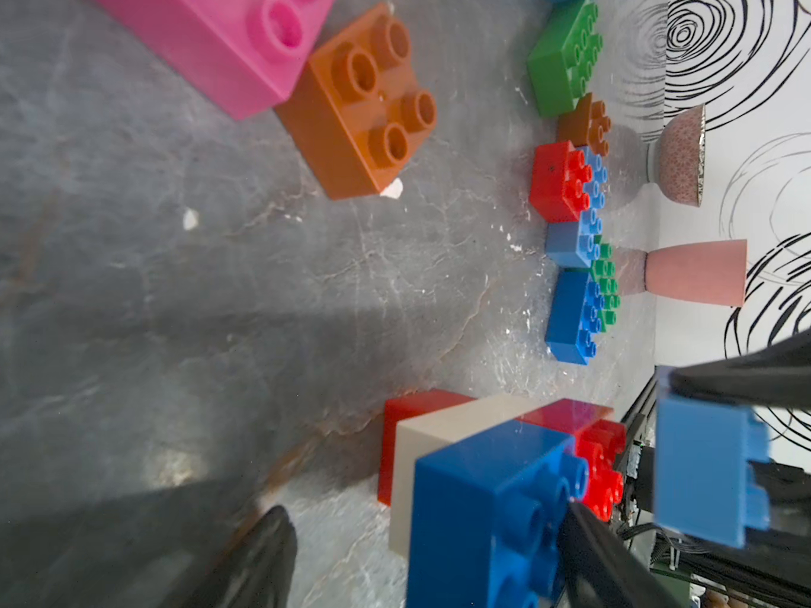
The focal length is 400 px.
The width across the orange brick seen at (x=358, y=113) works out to 0.036 m.
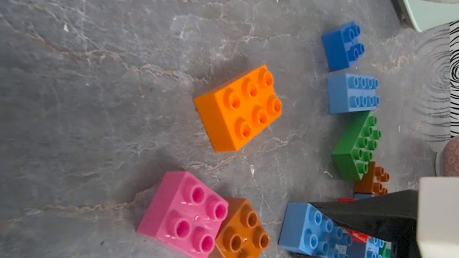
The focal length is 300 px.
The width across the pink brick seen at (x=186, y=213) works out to 0.035 m.
